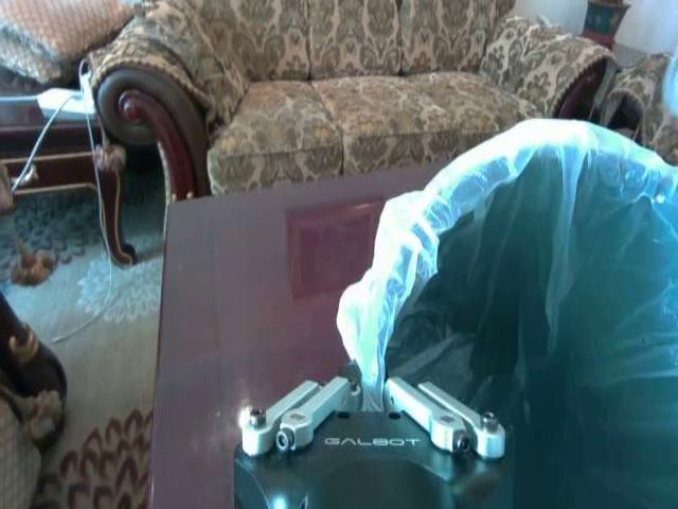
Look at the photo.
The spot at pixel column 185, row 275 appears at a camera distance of 2.4 feet.
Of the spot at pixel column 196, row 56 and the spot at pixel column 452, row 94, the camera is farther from the spot at pixel column 452, row 94.
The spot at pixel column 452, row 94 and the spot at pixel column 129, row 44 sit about 4.6 feet from each other.
